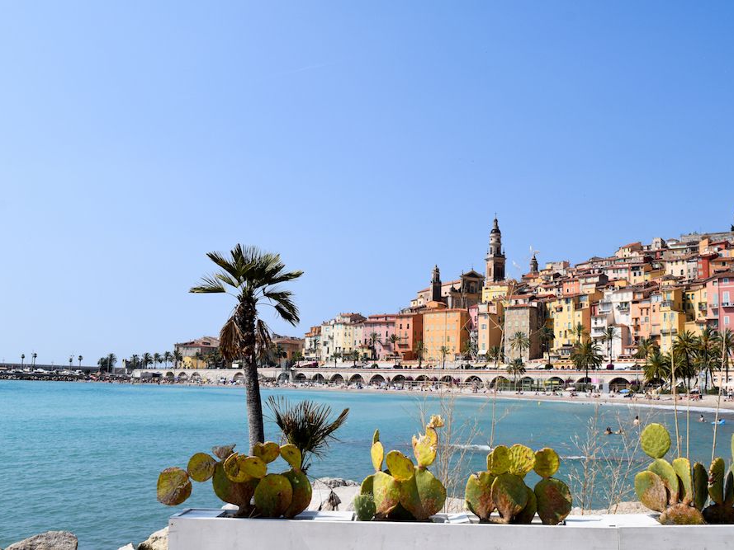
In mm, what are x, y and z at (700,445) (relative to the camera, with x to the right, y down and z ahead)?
(14665, 7516, 29497)

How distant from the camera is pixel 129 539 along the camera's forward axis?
12.5 meters

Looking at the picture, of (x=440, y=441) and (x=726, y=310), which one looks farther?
(x=726, y=310)

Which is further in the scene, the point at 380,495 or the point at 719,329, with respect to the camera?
the point at 719,329

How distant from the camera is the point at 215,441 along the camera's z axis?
108ft

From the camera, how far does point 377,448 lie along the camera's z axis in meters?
5.16

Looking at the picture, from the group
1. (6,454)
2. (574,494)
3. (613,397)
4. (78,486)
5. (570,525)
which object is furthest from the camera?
(613,397)

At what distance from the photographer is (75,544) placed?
10.4 meters

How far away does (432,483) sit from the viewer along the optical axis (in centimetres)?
473

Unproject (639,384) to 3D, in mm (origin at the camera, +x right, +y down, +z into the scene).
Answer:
(29574, 11922, 72867)

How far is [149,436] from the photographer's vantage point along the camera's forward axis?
35.5 m

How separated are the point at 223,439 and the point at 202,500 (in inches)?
751

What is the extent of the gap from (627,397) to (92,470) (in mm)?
58302

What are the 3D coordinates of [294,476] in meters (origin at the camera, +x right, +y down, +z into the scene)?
(-0.54, 1.50, 5.02)

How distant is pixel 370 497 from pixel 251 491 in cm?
88

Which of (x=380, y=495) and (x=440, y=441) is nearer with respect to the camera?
(x=380, y=495)

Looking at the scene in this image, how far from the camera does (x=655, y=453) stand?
5.20 m

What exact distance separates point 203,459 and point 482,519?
2082mm

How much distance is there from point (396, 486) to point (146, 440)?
102 feet

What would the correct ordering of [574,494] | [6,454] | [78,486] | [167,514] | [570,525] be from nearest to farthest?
[570,525] < [574,494] < [167,514] < [78,486] < [6,454]

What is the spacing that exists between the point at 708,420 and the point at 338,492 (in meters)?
38.6

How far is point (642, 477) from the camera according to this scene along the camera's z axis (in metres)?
5.03

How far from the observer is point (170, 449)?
28.8 metres
